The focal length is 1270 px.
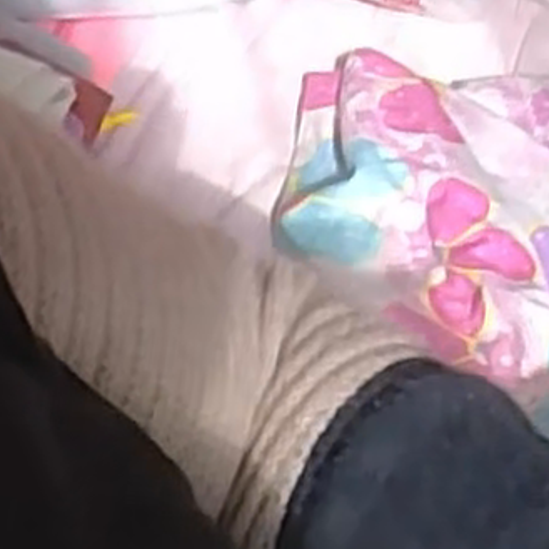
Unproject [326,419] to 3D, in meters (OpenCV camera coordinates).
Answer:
(0.012, 0.034, 0.296)

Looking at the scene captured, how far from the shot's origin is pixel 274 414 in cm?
29.9

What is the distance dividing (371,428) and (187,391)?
0.145 ft

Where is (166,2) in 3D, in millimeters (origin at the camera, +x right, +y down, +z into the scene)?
(-84, -211, 985)

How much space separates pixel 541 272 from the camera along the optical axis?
0.749 meters

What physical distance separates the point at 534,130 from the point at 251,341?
0.601m

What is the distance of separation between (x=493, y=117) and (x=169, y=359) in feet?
2.074

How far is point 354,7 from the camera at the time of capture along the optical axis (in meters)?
1.009

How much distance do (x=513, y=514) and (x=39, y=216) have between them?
0.109 meters

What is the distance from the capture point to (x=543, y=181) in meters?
0.814

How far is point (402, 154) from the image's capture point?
0.818 m

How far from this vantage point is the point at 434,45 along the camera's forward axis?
99.7 centimetres

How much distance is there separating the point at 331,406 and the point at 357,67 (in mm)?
633

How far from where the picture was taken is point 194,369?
27.2 cm

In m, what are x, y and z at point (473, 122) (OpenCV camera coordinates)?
(0.136, -0.104, 0.862)

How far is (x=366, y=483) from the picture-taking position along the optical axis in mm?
275

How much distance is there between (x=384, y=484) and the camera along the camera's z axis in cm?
27.3
